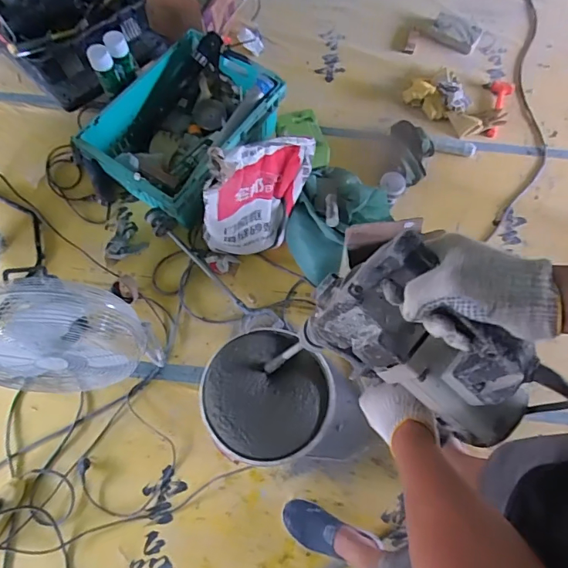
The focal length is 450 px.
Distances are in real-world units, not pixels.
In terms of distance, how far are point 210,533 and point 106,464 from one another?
13.55 inches

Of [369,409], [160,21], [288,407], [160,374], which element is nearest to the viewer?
[369,409]

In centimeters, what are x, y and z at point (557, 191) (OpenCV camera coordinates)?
(95.7, -32.3, 157.5)

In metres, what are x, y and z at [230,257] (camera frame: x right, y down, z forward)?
(-0.175, -0.087, 1.472)

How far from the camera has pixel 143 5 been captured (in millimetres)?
1551

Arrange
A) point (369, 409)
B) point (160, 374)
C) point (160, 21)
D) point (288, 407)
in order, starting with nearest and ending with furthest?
point (369, 409)
point (288, 407)
point (160, 374)
point (160, 21)

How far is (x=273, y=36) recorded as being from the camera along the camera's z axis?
1.807 meters

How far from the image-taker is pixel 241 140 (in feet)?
4.733

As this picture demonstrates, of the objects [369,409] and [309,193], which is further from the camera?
[309,193]

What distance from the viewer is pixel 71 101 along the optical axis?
153.5 cm

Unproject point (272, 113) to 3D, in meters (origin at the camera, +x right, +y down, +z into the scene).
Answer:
(-0.040, -0.575, 1.513)

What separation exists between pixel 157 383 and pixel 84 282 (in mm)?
406

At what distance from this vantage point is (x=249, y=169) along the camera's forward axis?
3.780 feet

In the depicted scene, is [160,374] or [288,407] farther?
[160,374]

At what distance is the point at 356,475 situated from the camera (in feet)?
4.232

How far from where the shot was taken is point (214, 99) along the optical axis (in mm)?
1622

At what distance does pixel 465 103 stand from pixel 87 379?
1.569 m

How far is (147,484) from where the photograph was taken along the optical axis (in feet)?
4.095

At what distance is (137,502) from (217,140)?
1.124m

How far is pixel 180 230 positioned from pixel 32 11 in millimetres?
869

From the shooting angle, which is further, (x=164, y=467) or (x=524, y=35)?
(x=524, y=35)

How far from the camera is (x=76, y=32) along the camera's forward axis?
60.50 inches

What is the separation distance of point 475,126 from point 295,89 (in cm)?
67.4
